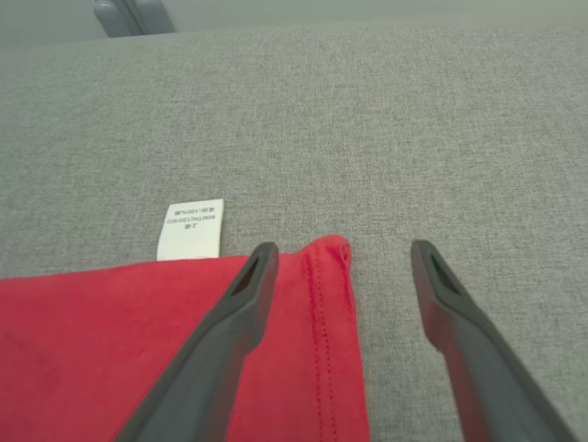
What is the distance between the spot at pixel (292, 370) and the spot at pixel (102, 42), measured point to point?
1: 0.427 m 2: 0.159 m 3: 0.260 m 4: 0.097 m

3

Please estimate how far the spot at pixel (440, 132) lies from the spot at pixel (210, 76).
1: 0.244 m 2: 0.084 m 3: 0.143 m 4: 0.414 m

3

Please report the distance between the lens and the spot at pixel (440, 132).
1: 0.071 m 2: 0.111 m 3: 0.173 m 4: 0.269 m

3

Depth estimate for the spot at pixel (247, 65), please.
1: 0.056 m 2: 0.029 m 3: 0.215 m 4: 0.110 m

3

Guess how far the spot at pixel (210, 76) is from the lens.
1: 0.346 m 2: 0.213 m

2

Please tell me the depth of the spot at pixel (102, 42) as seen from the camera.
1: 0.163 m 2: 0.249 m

2

